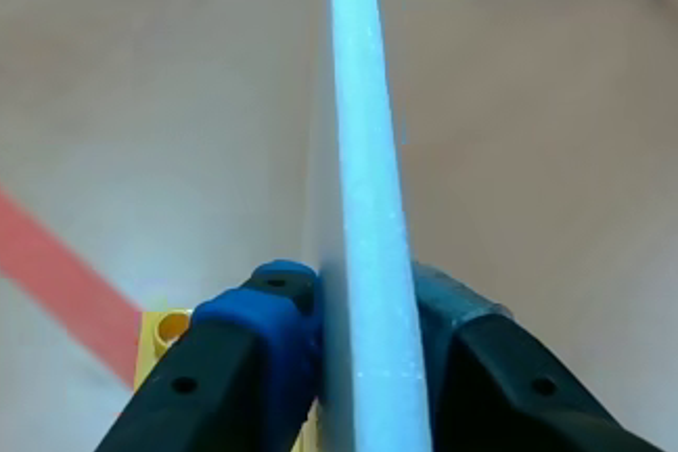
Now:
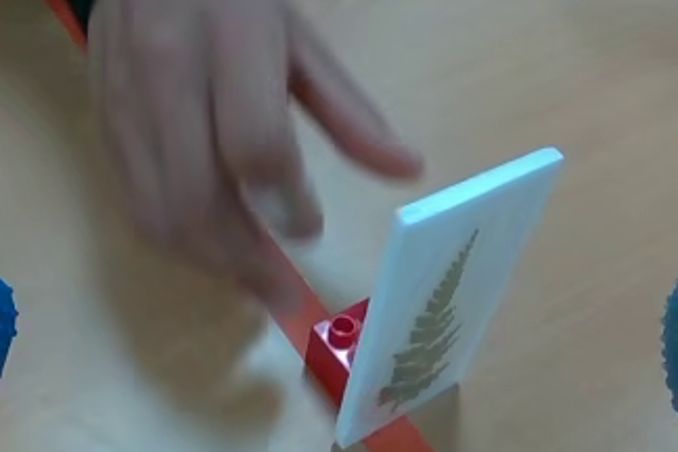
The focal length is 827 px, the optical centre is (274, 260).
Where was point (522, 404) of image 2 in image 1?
out of view
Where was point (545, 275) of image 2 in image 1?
[512, 297]
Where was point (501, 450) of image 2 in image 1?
out of view
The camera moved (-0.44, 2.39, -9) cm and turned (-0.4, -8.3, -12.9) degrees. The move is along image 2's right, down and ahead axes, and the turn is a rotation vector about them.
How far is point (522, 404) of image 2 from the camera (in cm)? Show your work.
In image 1: out of view, so can't triangulate
Depth by eye ≈ 29.2 cm
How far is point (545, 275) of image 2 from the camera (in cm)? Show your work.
In image 1: (512, 297)
Lens distortion: small
Without the rotation = (512, 297) rotated by (0.4, 8.3, 12.9) degrees = (632, 362)
Disparity in x = 632 - 545 = 87 px
Pixels from centre = 632 - 274 = 358 px
Depth = (focal length * move right - pixels from centre * move ahead) / disparity = (827 * (-0.44) - 358 * (-9)) / 87 = (-363.88 - (-3222)) / 87 = 2858.12 / 87 = 32.9 cm
